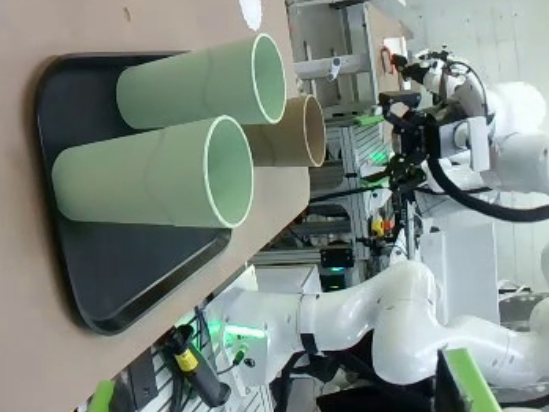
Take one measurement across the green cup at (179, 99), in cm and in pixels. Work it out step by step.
Real span ≈ 17.0 cm
Endpoints: (122, 114), (283, 74)
Span in the image = √((283 - 122)² + (114 - 74)²) = 166 px
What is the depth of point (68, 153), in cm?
46.8
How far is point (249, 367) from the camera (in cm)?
103.2
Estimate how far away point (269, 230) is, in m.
1.00
